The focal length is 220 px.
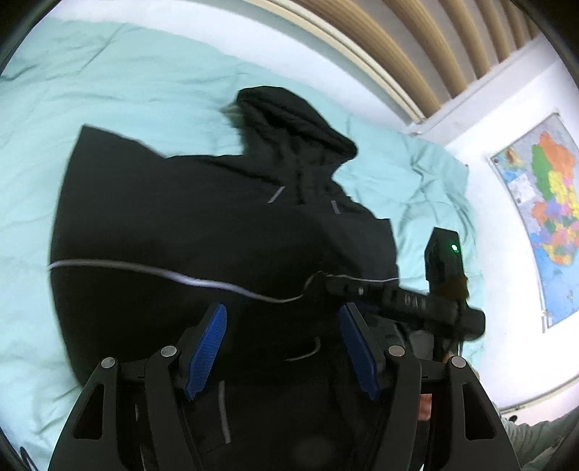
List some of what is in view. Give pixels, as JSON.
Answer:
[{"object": "slatted headboard", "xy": [416, 54]}, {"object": "black jacket", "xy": [188, 225]}, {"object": "coloured map", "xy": [546, 217]}, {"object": "pale green bedspread", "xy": [109, 91]}]

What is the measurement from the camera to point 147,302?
6.14 inches

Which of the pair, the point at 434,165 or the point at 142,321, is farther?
the point at 434,165

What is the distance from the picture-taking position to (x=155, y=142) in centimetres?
25.5

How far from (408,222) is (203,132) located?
58.3 cm

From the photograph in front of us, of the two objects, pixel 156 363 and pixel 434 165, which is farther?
pixel 434 165

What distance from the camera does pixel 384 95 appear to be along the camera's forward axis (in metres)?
0.69

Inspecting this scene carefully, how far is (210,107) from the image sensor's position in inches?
14.00

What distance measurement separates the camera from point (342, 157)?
0.45 metres

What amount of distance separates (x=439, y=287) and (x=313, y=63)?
74.9cm

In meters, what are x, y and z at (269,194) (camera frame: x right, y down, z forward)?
(-0.025, -0.081, 0.340)

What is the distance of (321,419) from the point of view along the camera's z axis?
0.21 m

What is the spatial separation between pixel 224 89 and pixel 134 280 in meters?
0.45

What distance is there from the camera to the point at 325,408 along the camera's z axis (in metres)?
0.23

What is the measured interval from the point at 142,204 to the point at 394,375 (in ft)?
0.80

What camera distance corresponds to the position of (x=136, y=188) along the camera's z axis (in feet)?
0.63

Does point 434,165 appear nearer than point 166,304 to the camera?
No

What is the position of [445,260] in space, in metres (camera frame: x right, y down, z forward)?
(0.161, 0.014, 0.184)
